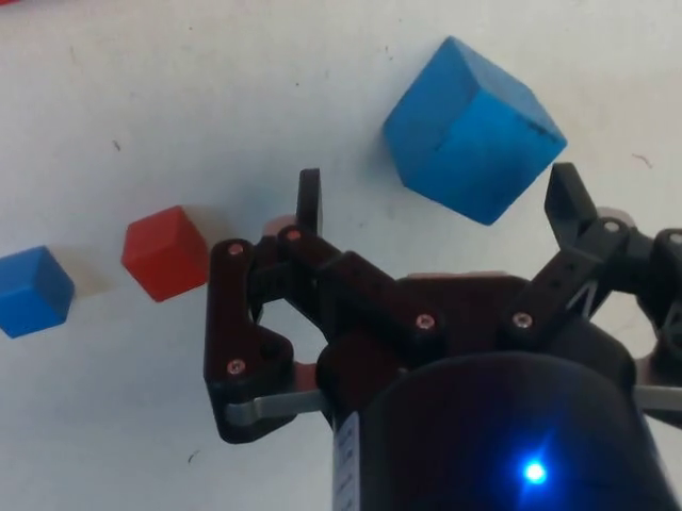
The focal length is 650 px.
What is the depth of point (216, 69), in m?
0.272
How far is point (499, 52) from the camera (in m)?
0.283
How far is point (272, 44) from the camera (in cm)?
26.7
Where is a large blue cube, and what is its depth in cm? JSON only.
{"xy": [471, 130], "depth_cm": 24.4}
